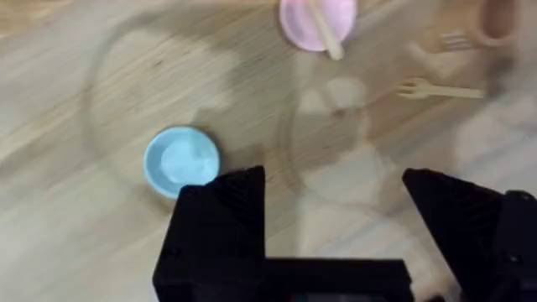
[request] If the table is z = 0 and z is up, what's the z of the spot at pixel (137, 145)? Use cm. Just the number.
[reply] 0.0
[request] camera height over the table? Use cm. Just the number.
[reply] 33.9
